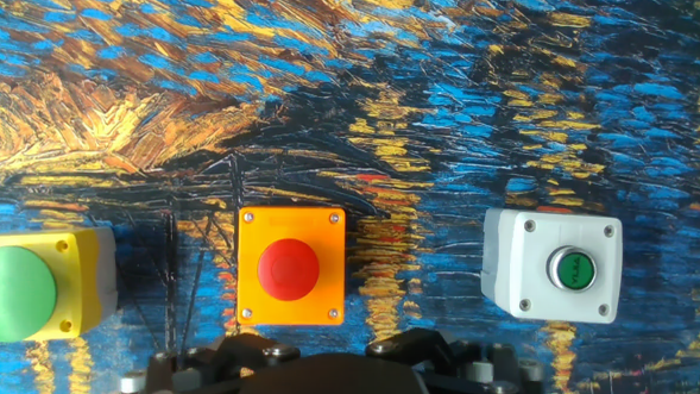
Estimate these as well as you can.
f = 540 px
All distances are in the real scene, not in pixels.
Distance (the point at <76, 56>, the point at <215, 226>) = 0.175m
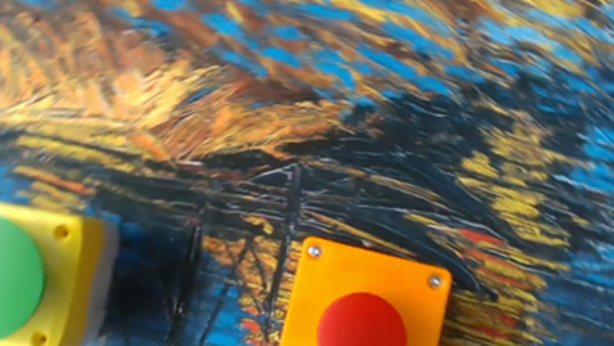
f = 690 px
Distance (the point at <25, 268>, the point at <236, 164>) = 0.134m
